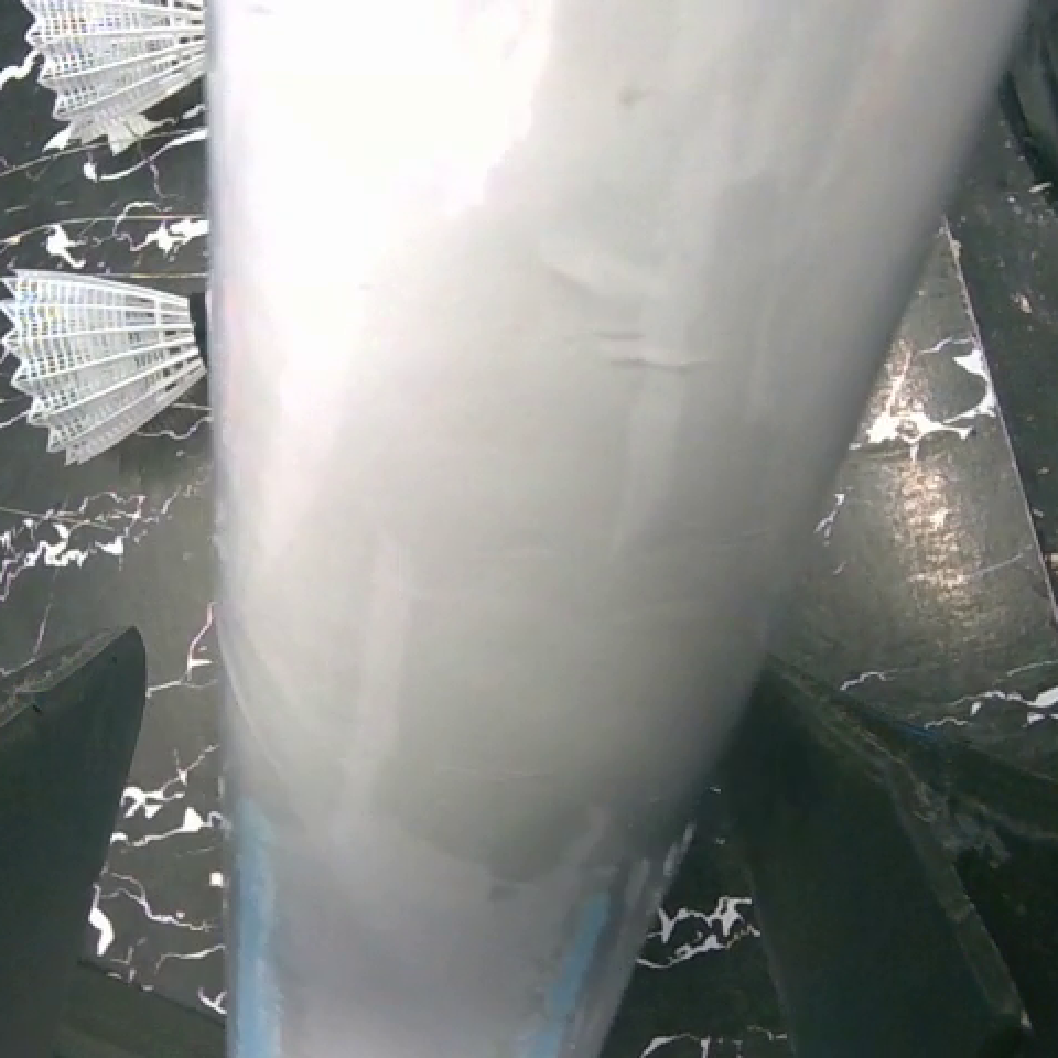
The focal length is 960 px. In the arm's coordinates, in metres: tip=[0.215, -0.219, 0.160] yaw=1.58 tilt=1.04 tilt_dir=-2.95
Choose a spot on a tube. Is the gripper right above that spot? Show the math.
Tube: pixel (578, 203)
Where the gripper would land: (569, 658)
Offset right in the image ≈ 0.038 m
Offset up in the image ≈ 0.028 m
Image right, in the arm's axes = (cos(yaw), sin(yaw)) = (cos(1.58), sin(1.58)) = (-0.009, 1.000)
Image up, in the arm's axes = (-sin(yaw), cos(yaw)) = (-1.000, -0.009)
Move = offset right × image right + offset up × image up = 0.038 × (-0.009, 1.000) + 0.028 × (-1.000, -0.009) = (-0.028, 0.038) m
New position = tip + move = (0.215, -0.219) + (-0.028, 0.038) = (0.187, -0.181) m
Distance to move = √((-0.028)² + 0.038²) = 0.047 m
Lined up (within 0.02 m)? 0.047 ≥ 0.02, so no
